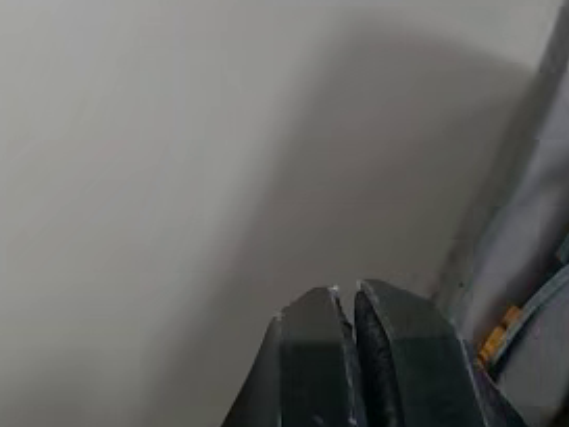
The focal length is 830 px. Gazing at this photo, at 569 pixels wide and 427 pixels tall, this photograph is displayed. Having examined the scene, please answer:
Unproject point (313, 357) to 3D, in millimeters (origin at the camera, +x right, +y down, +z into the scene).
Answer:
(3, 13, 74)

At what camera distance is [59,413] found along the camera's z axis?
13.1 cm

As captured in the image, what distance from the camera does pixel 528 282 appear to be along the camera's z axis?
0.153 m

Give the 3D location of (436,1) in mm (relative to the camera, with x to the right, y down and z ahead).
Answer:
(31, -44, 173)

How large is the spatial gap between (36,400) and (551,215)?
99mm

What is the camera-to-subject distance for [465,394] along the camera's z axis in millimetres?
69

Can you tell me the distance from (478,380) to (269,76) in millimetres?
100

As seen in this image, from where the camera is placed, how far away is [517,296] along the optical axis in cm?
15.2

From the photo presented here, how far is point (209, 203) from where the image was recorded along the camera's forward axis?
0.150 meters

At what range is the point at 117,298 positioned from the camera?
0.461 feet

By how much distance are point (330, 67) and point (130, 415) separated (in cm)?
7.7

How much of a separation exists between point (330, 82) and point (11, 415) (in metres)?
0.085

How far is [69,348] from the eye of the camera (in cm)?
13.6

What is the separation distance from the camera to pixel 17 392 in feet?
0.431

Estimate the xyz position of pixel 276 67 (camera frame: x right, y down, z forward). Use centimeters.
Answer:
(-0.2, -2.8, 16.2)

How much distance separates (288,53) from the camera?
0.163 metres
